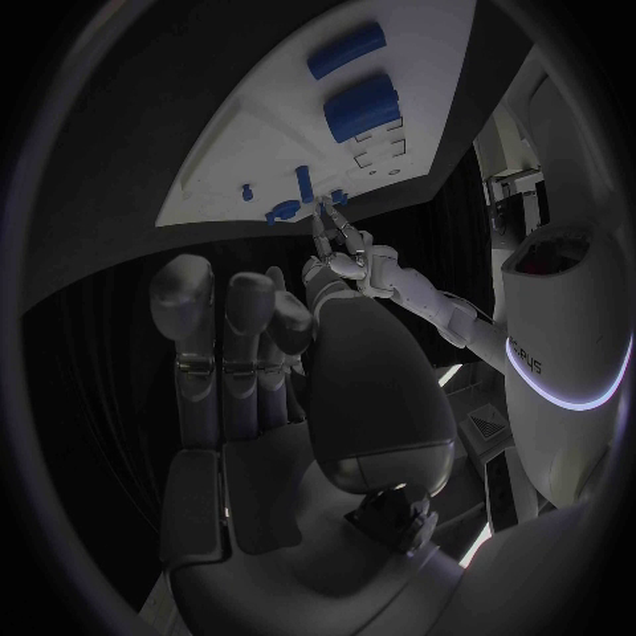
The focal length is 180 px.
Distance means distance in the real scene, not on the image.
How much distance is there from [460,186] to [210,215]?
1.707 m

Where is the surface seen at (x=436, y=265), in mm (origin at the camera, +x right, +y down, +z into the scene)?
(994, -337, 1223)

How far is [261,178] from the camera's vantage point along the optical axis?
0.194 m

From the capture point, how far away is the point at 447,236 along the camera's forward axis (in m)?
1.144

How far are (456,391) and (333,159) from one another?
291.9 centimetres

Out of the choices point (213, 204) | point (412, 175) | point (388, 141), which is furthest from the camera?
point (412, 175)

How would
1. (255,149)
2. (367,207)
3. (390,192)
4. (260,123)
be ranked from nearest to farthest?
(260,123), (255,149), (390,192), (367,207)

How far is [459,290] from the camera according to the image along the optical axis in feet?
3.892

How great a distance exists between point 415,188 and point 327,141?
425mm

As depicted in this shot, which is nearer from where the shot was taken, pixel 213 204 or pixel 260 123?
pixel 260 123

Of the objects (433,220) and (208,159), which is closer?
(208,159)

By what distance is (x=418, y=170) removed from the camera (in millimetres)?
294

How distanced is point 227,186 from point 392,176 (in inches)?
12.58

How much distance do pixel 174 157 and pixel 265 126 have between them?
10.1 cm

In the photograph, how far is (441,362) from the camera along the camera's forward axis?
1.332 meters

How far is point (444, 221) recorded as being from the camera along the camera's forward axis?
1.128 metres

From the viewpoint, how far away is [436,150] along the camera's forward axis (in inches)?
8.33

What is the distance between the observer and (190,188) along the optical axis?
145 millimetres

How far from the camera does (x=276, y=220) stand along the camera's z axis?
1.449ft

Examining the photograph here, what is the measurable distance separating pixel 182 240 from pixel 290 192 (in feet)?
0.827

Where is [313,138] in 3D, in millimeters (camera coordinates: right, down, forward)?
(-1, -161, 162)

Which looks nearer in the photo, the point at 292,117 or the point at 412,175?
the point at 292,117

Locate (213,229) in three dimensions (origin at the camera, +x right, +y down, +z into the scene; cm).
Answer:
(-22.5, -15.8, 34.6)
